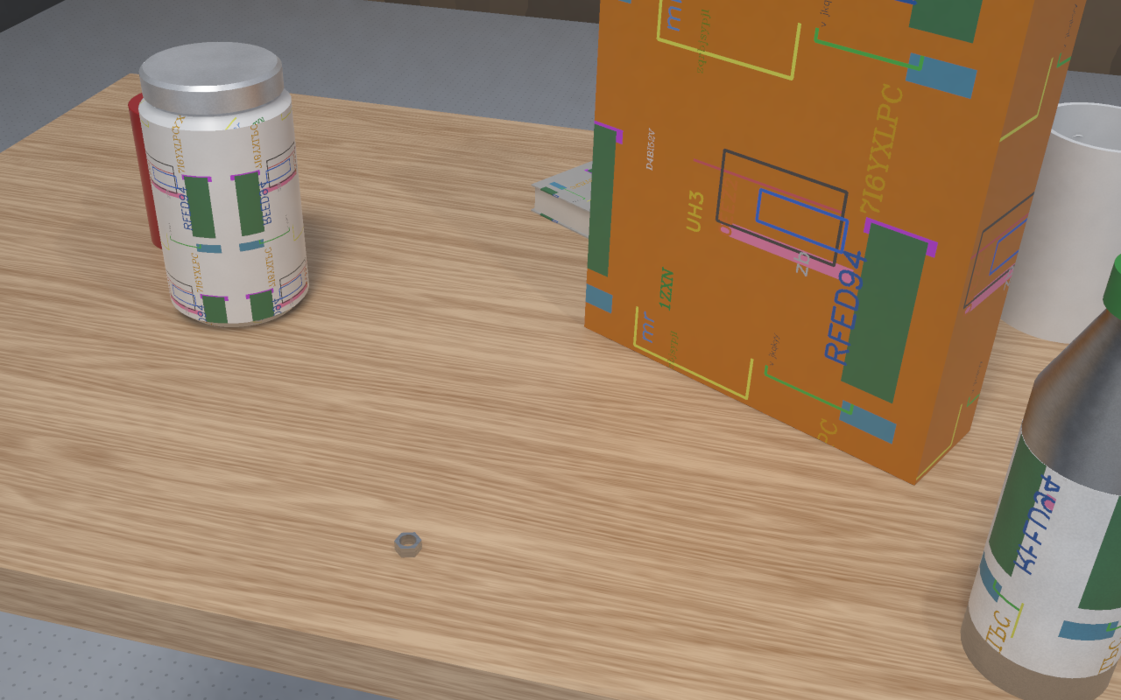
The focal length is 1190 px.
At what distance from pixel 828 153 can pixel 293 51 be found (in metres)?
3.458

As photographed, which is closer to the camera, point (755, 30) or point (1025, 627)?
point (1025, 627)

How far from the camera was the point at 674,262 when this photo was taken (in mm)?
571

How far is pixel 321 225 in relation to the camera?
0.724m

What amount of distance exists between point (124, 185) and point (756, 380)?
1.430 ft

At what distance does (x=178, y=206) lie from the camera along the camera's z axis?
0.583 m

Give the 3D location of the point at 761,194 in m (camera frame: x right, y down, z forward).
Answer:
(0.088, -0.068, 0.522)

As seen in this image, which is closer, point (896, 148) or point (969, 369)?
point (896, 148)

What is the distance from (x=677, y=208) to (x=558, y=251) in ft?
0.519

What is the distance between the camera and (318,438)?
0.545m

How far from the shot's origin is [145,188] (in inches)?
26.55

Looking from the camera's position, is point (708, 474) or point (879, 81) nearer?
point (879, 81)

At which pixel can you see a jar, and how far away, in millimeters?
(224, 181), 573 millimeters

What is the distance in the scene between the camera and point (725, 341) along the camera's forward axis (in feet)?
1.870

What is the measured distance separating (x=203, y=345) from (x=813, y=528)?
317 mm

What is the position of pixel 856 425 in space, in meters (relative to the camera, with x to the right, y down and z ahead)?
(0.134, 0.034, 0.537)

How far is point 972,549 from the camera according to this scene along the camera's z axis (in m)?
0.495

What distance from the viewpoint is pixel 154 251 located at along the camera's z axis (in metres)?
0.690
